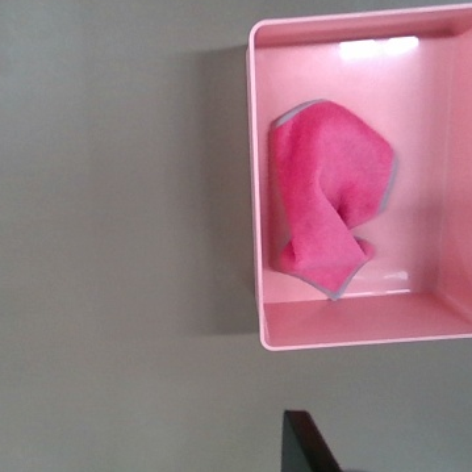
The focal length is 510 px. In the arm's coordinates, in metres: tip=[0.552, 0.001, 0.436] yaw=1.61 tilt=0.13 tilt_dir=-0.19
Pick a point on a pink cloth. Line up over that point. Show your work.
Pink cloth: pixel (330, 159)
Where the gripper would land: (169, 198)
Error right in the image ≈ 0.174 m
Error up in the image ≈ 0.045 m
Image right, in the arm's axes = (cos(yaw), sin(yaw)) = (cos(1.61), sin(1.61)) = (-0.039, 0.999)
Image up, in the arm's axes = (-sin(yaw), cos(yaw)) = (-0.999, -0.039)
Move = error right × image right + error up × image up = 0.174 × (-0.039, 0.999) + 0.045 × (-0.999, -0.039) = (-0.052, 0.172) m
Target = tip + move = (0.552, 0.001) + (-0.052, 0.172) = (0.500, 0.173) m
Length of the move = √((-0.052)² + 0.172²) = 0.180 m
Lined up to begin with (within 0.02 m)? 0.180 ≥ 0.02, so no
